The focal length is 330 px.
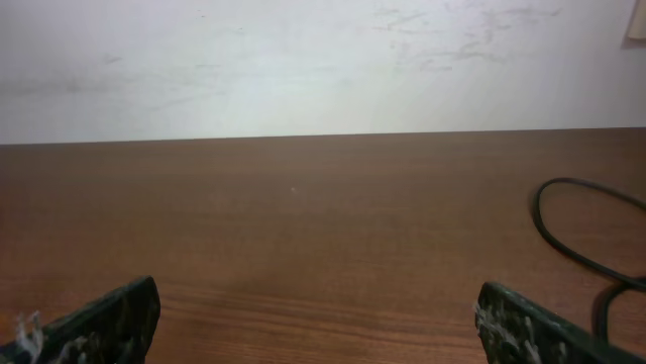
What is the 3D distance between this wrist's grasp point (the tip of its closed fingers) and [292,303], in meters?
0.222

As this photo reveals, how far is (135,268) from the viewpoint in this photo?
364 millimetres

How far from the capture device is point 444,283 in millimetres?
303

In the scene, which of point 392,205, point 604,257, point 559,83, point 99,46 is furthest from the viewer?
point 99,46

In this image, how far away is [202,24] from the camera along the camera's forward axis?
1.869 feet

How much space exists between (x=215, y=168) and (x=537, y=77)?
55.0cm

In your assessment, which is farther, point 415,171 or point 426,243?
point 415,171

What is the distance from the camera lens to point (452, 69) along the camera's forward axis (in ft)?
1.764

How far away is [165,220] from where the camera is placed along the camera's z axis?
440mm

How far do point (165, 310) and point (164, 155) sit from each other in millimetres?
399

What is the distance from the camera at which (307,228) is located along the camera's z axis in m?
0.395

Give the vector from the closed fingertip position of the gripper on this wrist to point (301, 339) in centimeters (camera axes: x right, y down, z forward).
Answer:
(-1.6, 9.6, 17.5)

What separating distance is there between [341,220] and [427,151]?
0.739 ft

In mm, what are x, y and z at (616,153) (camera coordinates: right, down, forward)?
(429, -40, 471)

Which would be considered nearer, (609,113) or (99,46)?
(609,113)

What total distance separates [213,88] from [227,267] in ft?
1.314

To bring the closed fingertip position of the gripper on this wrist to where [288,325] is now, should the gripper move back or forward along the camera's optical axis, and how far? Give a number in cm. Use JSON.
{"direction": "forward", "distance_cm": 18.8}

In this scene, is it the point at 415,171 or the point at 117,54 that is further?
the point at 117,54

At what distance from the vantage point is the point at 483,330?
0.092 metres

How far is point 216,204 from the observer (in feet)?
1.515

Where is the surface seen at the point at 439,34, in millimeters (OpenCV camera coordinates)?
(189, -230, 516)

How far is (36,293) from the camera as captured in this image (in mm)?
345

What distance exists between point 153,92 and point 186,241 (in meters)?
0.396

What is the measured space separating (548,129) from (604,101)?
85 millimetres

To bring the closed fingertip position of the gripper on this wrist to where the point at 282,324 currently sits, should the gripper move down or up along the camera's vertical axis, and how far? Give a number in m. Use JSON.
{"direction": "down", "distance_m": 0.090}

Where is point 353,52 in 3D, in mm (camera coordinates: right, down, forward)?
(56, -216, 551)

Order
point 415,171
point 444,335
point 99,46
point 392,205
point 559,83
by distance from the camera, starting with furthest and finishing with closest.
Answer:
point 99,46 → point 559,83 → point 415,171 → point 392,205 → point 444,335
